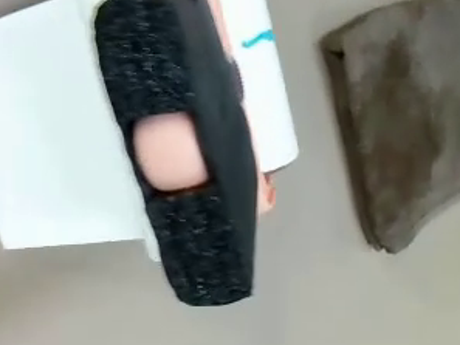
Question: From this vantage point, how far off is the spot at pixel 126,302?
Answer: about 12 in

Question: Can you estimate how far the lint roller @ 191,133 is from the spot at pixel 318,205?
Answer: about 10 in

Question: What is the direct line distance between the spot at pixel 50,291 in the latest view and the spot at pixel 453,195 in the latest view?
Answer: about 12 in

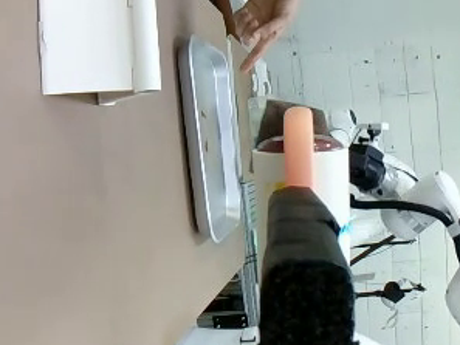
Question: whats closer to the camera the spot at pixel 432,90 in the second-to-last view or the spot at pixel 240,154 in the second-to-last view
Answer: the spot at pixel 240,154 in the second-to-last view

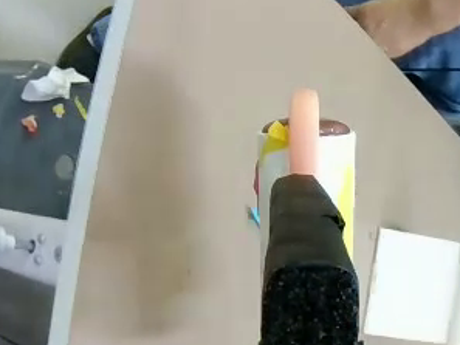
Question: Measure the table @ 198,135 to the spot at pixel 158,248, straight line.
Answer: about 3 in

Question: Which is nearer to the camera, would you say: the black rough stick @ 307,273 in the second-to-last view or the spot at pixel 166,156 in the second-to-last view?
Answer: the black rough stick @ 307,273 in the second-to-last view

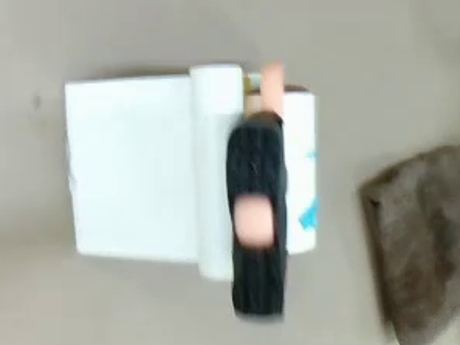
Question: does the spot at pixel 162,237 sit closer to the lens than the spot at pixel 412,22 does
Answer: yes

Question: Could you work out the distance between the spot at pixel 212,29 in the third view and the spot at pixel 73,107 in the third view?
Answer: about 20 in

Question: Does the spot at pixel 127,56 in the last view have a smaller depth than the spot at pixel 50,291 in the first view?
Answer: no

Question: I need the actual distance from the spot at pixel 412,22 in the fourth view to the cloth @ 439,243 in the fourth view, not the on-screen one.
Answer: about 8 in

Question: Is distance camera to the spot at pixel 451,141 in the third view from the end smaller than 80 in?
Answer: no

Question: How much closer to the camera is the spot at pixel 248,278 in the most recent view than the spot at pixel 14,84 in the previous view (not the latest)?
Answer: 20 in

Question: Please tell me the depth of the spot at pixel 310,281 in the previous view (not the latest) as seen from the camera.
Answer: about 4 in

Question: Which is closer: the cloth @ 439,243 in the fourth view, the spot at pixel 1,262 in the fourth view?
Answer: the spot at pixel 1,262 in the fourth view

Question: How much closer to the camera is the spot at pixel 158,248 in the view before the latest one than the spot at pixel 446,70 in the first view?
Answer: 4 in

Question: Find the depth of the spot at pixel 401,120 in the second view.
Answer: about 147 in

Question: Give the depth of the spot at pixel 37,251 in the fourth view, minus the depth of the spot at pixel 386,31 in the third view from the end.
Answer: -135 in

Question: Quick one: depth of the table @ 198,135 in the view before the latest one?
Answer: about 13 in

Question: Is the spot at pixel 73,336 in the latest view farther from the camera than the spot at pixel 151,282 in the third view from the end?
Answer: no

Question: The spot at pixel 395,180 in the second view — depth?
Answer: about 48 in

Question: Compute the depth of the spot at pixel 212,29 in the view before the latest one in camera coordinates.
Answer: about 13 in

